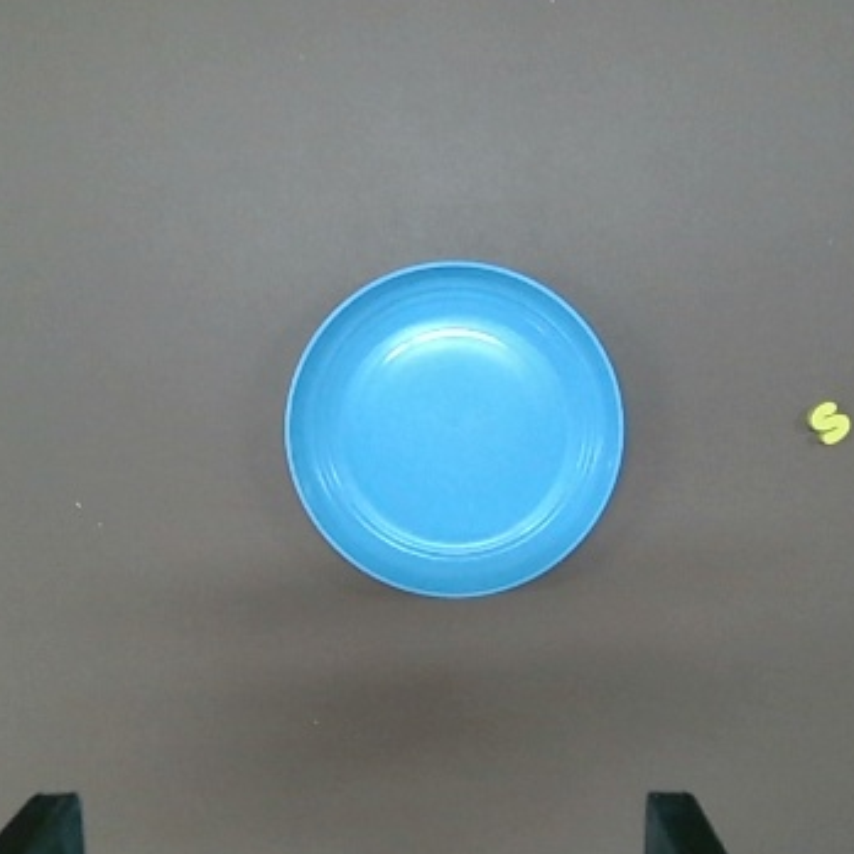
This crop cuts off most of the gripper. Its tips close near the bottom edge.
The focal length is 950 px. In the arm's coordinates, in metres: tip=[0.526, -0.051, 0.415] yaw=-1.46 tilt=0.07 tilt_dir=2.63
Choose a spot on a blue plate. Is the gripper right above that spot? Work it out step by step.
Blue plate: pixel (455, 428)
Spot straight below the gripper: (437, 460)
Offset right in the picture ≈ 0.011 m
Offset up in the picture ≈ 0.019 m
Picture right, in the arm's axes = (cos(yaw), sin(yaw)) = (cos(-1.46), sin(-1.46)) = (0.111, -0.994)
Picture up, in the arm's axes = (-sin(yaw), cos(yaw)) = (0.994, 0.111)
Move = offset right × picture right + offset up × picture up = 0.011 × (0.111, -0.994) + 0.019 × (0.994, 0.111) = (0.020, -0.009) m
Target = tip + move = (0.526, -0.051) + (0.020, -0.009) = (0.546, -0.060) m
Length of the move = √(0.020² + (-0.009)²) = 0.022 m
Lined up (within 0.02 m)? 0.022 ≥ 0.02, so no
